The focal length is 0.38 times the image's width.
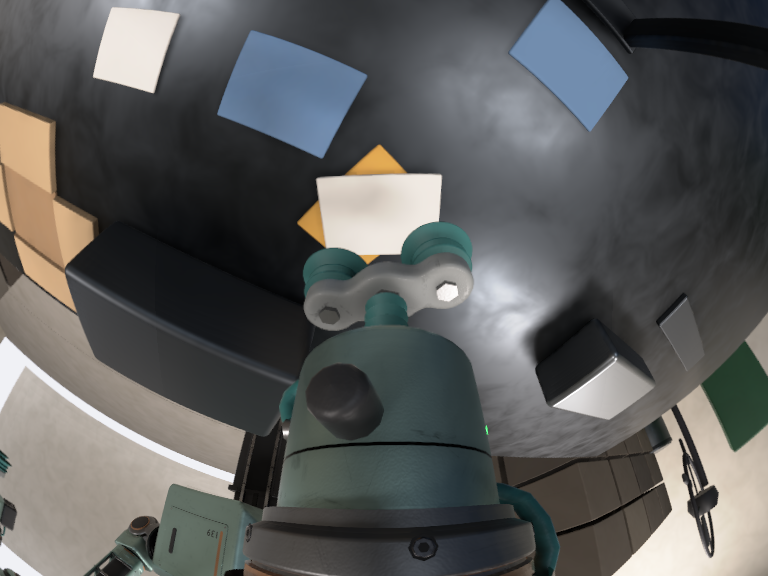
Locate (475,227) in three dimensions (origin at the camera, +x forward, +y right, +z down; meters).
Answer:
(0.201, 0.066, -0.044)

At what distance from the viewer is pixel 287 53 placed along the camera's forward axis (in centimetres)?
12.3

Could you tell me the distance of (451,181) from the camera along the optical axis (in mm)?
179

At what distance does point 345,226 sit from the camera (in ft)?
0.639

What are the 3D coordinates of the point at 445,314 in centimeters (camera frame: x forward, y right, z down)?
(25.5, 5.5, 2.4)

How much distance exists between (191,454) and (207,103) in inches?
218.40

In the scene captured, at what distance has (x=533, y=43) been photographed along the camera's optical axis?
11.4 cm

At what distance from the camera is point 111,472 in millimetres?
3225

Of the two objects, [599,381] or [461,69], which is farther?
[599,381]

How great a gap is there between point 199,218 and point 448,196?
0.188 metres

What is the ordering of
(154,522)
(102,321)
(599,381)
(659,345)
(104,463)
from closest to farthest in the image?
(102,321) → (599,381) → (659,345) → (154,522) → (104,463)

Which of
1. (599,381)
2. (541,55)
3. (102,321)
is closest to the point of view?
(541,55)

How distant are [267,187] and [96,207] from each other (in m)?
0.197

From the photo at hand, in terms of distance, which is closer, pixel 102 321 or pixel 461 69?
pixel 461 69

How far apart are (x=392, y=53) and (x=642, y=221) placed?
249 mm

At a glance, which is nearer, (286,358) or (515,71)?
(515,71)

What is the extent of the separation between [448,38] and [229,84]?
0.439 ft

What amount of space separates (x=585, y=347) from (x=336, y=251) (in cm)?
27.7

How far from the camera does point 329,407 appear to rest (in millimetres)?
43

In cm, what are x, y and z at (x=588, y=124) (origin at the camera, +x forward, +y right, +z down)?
(14.2, 13.9, -11.1)

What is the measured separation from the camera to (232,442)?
9.299 feet

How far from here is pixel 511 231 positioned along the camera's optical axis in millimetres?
202

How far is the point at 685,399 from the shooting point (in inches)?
97.31
